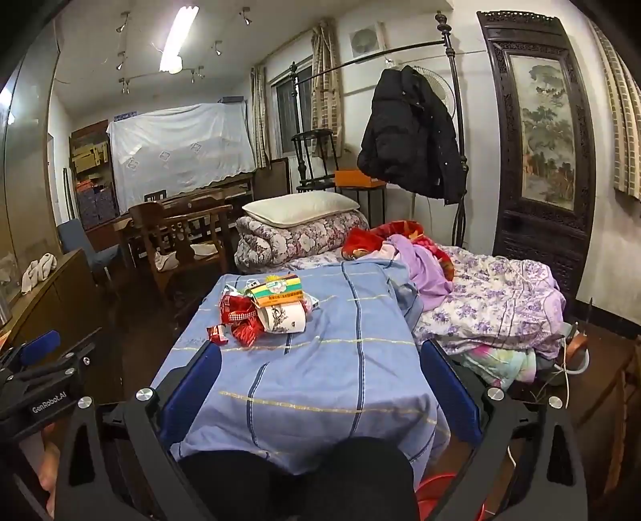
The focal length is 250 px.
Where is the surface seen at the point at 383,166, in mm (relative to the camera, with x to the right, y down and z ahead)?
(275, -473, 1002)

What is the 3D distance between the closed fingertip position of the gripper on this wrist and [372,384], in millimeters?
271

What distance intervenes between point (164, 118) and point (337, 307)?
11.156ft

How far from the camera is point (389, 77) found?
2.829 feet

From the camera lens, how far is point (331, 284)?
66.0 centimetres

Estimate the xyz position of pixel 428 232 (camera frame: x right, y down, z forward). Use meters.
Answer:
(0.761, -0.290, 1.640)

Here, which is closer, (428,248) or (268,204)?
(428,248)

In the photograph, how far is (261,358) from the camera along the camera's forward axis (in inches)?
16.71

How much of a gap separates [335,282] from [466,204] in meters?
1.309

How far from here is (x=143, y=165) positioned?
2264 mm

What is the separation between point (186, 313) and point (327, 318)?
4.217 feet

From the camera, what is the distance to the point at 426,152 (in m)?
1.066

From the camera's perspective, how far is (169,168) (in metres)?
2.526

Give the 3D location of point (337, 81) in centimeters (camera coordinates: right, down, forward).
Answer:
(13.4, -171.9, 173.1)

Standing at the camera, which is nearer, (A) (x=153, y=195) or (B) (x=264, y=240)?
(B) (x=264, y=240)

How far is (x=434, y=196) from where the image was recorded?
47.21 inches

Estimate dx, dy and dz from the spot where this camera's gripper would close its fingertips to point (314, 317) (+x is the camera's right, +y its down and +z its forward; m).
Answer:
(-0.017, 0.060, 0.394)

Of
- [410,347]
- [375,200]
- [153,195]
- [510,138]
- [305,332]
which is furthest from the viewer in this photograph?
[153,195]

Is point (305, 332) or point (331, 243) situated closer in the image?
point (305, 332)

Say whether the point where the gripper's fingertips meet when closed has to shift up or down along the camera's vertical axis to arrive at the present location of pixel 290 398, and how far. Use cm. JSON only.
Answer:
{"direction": "down", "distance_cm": 15.0}

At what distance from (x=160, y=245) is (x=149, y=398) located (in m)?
1.723

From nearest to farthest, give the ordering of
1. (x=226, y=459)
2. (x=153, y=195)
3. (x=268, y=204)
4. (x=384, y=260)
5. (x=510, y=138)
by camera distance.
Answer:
(x=226, y=459), (x=384, y=260), (x=510, y=138), (x=268, y=204), (x=153, y=195)

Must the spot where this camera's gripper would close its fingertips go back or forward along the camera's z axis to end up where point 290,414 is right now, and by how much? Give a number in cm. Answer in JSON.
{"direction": "forward", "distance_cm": 19.3}

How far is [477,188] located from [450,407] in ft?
5.562

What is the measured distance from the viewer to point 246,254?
1.432 metres

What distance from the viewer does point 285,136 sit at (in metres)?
2.743

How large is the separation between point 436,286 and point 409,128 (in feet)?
2.294
